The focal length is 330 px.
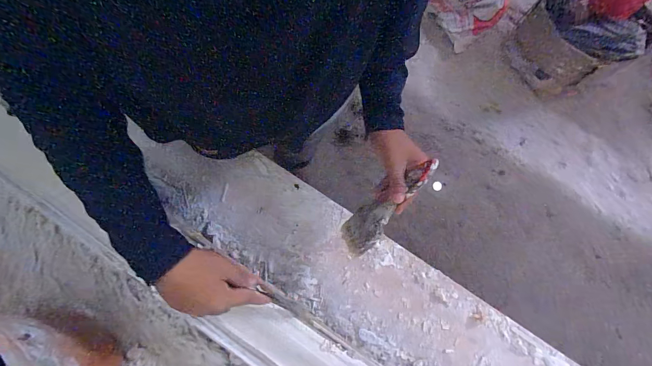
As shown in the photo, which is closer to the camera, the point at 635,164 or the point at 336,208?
the point at 336,208

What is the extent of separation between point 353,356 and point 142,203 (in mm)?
329

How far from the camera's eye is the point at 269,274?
518 millimetres

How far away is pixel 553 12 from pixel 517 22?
12.2 cm

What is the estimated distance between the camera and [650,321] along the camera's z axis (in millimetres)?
1295

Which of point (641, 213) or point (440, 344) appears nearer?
point (440, 344)

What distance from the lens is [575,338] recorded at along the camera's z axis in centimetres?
129.1

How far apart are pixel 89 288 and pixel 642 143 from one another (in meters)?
1.981

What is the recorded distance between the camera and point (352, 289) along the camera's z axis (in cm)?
52.1

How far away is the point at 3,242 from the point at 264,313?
0.440m

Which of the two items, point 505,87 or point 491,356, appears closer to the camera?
point 491,356

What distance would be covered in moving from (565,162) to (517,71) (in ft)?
1.529

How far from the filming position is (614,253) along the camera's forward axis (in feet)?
4.425

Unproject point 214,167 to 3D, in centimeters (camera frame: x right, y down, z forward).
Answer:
(-18.6, -2.6, 55.5)

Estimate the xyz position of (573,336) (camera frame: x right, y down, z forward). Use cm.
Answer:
(96.6, 60.0, 129.3)

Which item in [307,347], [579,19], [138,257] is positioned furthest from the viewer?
[579,19]

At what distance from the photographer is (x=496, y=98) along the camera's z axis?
1.472 meters

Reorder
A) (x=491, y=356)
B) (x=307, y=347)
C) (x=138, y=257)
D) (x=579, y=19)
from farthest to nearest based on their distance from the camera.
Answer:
1. (x=579, y=19)
2. (x=491, y=356)
3. (x=307, y=347)
4. (x=138, y=257)

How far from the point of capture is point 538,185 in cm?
145.8

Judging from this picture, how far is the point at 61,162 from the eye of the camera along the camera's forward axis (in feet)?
1.109

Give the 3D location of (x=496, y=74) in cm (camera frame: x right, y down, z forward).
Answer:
(74.7, -47.7, 145.5)

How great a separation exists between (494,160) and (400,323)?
1.161 metres

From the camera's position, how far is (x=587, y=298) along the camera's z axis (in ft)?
4.363
